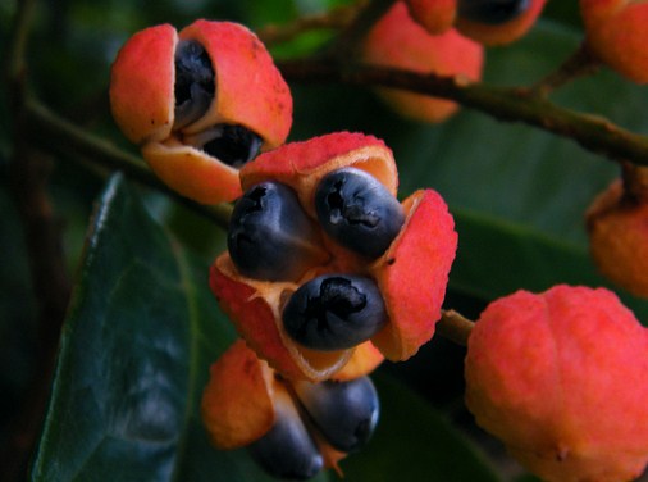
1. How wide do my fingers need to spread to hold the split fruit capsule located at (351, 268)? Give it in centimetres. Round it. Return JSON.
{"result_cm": 3}
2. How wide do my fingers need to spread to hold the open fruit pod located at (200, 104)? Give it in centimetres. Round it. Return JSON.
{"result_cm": 2}
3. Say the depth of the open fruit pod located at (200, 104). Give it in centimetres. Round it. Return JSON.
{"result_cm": 21}
